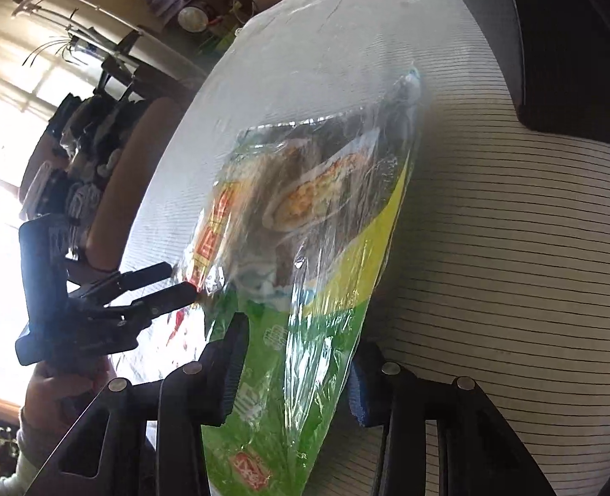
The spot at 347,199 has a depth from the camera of 12.2 centimetres.
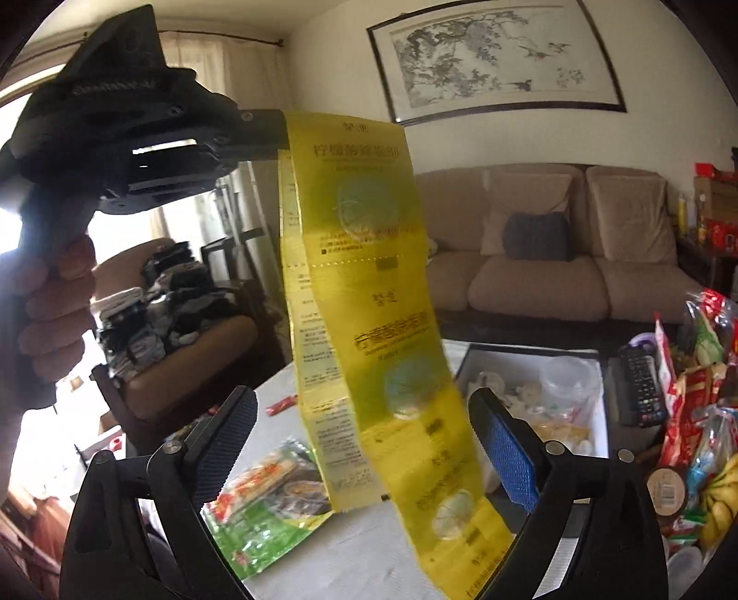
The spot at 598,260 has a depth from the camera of 107.2 centimetres.
